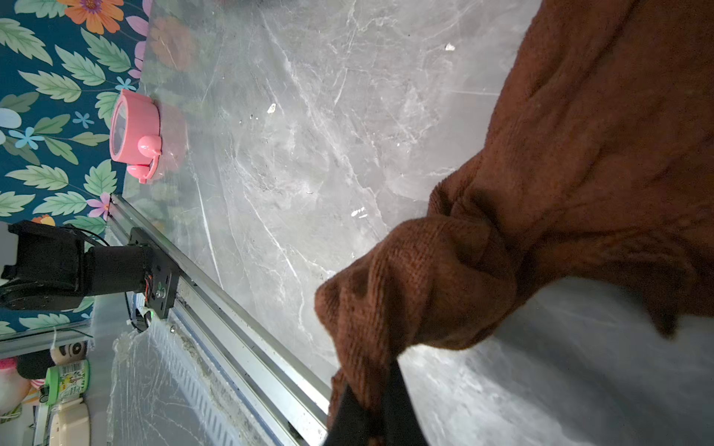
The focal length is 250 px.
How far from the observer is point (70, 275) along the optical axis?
1.006ft

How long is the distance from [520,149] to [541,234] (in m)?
0.04

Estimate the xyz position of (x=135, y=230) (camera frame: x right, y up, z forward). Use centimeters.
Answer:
(-40.5, -2.1, 43.9)

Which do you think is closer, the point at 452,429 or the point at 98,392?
the point at 452,429

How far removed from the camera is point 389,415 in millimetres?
61

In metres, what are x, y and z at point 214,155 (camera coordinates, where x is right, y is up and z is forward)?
(-0.186, 0.072, 0.307)

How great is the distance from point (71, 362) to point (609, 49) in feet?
3.35

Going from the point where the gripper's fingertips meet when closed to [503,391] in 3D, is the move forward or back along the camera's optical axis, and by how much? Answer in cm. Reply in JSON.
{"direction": "forward", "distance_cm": 3.0}

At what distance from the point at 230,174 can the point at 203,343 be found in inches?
7.44

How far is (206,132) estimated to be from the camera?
325 millimetres

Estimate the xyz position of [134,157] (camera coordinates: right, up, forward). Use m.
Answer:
(-0.393, 0.096, 0.423)

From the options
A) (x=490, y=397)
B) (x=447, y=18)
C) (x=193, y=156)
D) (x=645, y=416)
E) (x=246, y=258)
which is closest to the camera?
(x=645, y=416)

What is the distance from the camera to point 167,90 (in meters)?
0.42

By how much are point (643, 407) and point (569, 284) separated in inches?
1.87

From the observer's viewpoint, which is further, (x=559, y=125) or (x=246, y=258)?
(x=246, y=258)

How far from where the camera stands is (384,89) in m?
0.17

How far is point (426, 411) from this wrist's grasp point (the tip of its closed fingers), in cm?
8.3

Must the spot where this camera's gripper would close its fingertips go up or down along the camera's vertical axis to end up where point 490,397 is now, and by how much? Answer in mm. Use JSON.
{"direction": "down", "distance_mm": 35}

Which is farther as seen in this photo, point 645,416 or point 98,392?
point 98,392

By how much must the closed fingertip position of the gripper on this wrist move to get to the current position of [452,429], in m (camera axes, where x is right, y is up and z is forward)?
(0.047, -0.058, 0.042)

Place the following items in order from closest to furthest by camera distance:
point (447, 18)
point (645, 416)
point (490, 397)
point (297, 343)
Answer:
point (645, 416) → point (490, 397) → point (447, 18) → point (297, 343)

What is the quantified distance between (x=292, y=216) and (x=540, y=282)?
0.18 metres

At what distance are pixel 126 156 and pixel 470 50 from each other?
54.3cm

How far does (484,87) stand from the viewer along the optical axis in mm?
137

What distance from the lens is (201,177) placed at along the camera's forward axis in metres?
0.33

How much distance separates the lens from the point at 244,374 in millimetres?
248

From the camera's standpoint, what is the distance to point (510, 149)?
0.378ft
